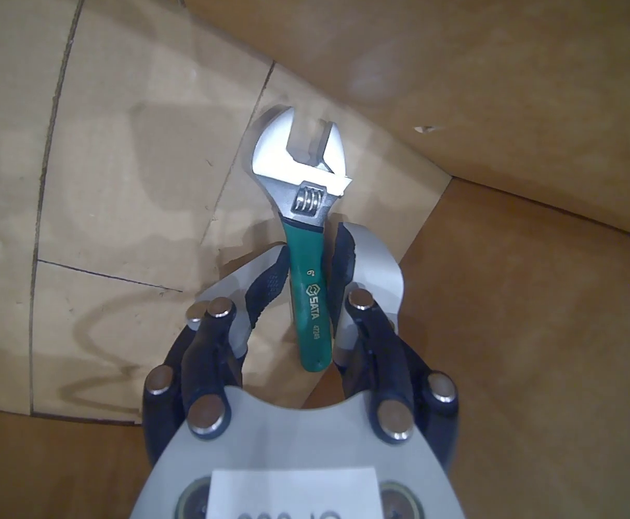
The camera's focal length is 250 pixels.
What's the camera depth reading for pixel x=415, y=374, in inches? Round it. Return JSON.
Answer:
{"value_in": 3}
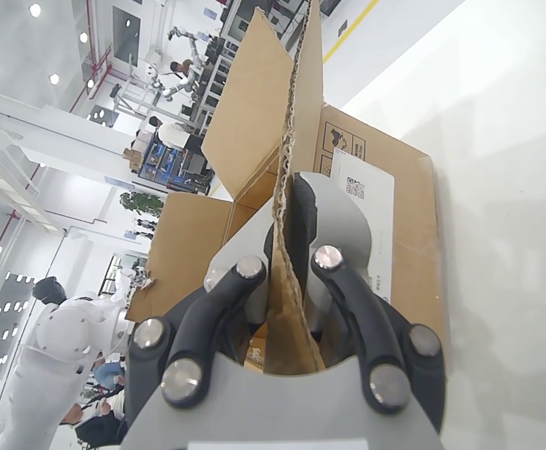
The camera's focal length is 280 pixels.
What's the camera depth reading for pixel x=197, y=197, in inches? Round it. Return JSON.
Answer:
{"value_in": 20}
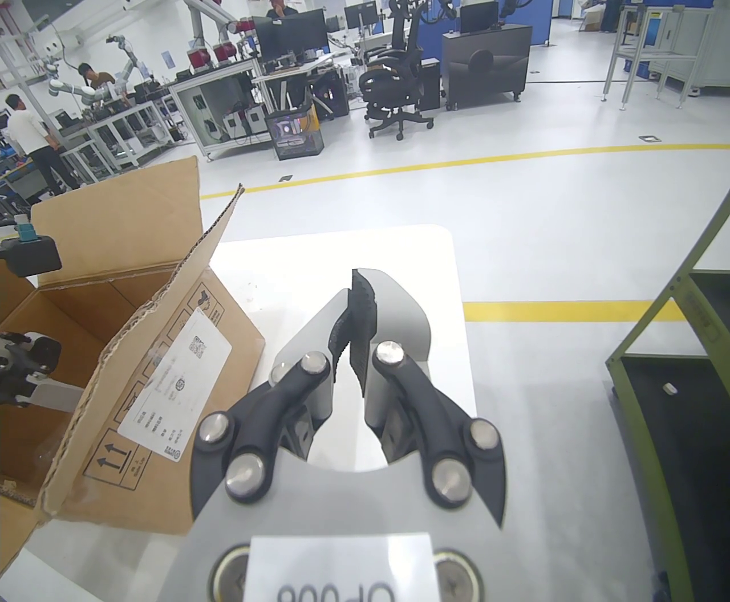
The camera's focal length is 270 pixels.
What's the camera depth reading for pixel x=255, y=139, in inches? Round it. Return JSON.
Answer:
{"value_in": 126}
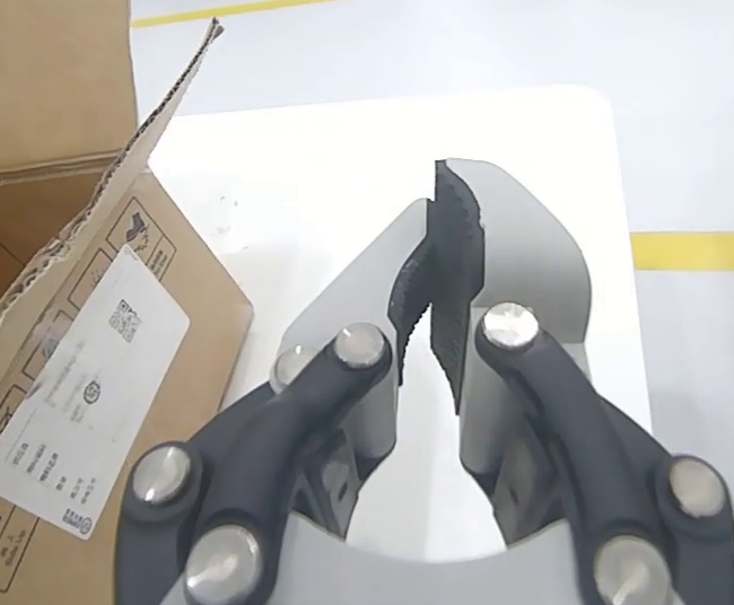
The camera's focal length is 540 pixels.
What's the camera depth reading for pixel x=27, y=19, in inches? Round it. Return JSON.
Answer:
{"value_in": 13}
